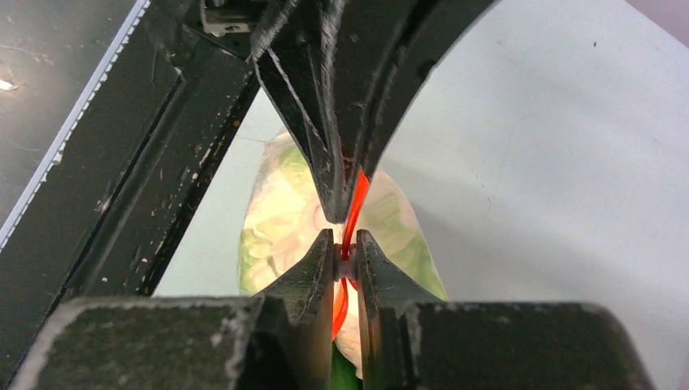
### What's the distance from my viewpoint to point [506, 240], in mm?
442 millimeters

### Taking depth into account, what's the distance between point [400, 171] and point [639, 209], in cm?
37.3 centimeters

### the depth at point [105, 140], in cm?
33.3 centimeters

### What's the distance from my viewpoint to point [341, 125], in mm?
118 millimeters

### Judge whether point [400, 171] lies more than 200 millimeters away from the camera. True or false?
true

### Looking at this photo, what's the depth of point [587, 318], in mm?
34 millimeters

